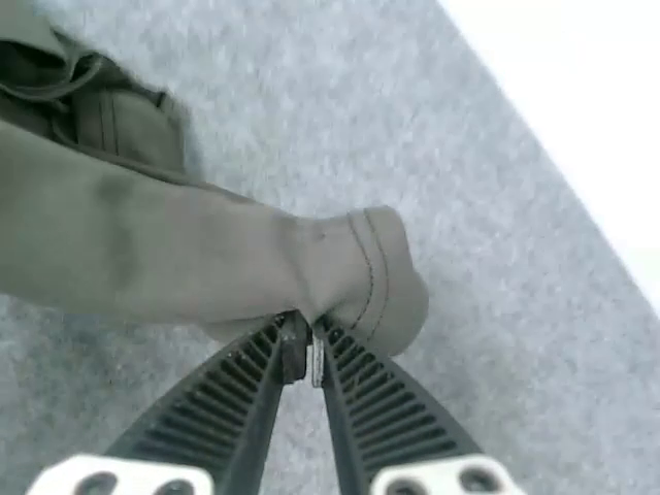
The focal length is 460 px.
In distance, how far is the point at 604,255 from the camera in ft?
1.22

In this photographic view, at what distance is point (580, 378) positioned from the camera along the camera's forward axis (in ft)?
1.13

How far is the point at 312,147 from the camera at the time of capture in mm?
314

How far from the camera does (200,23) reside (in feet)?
1.00

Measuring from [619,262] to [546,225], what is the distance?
74 millimetres

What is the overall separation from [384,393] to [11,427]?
0.767 feet

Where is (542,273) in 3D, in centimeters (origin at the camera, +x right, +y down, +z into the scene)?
(15.3, 1.9, 35.1)

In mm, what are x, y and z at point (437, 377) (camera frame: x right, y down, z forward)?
(65, 87, 311)

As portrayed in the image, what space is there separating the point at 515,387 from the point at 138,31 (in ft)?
1.13

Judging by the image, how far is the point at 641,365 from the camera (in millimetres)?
364

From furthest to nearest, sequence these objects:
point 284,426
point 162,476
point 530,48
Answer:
point 530,48 > point 284,426 > point 162,476

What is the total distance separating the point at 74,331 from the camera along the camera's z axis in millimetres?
254

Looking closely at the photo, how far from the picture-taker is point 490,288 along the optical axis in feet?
1.10

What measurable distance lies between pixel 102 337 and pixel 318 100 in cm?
20.1

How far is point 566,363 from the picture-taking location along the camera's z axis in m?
0.34

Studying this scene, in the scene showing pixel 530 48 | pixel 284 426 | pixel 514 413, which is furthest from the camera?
pixel 530 48

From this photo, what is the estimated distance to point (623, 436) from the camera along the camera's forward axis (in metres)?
0.35

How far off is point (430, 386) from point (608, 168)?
22.8 centimetres

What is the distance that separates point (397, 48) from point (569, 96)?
0.468 feet

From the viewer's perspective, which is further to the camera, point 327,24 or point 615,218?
point 615,218

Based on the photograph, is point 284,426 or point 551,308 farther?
point 551,308

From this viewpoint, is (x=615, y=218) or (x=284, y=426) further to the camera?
(x=615, y=218)

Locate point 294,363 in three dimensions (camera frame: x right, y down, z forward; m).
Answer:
(-0.012, 0.030, 0.122)
